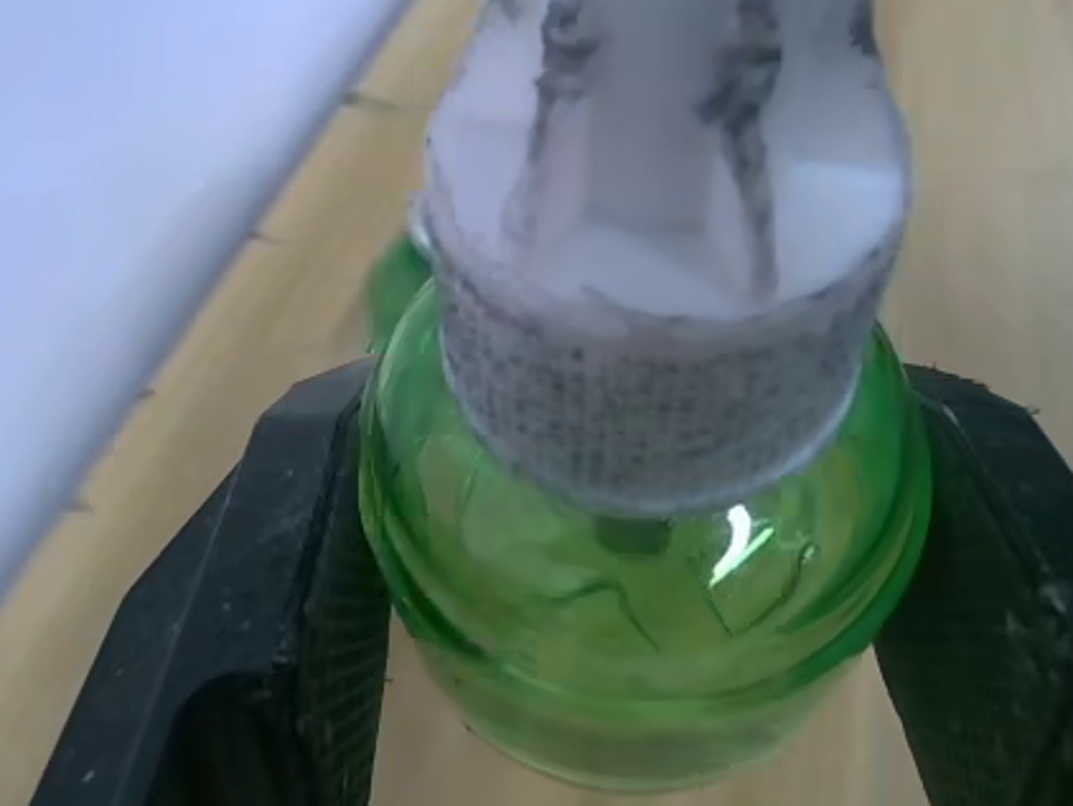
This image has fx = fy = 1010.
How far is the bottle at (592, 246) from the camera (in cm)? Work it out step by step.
Actual size ≈ 2.6 cm
Edges: (428, 246), (896, 246)
Size in the image = 896 - 428 = 468 px
Distance = focal length * actual size / size in the image = 1010 * 2.6 / 468 = 5.6 cm
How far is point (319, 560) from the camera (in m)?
0.064
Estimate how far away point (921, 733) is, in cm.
7.6
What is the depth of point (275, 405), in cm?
7.9
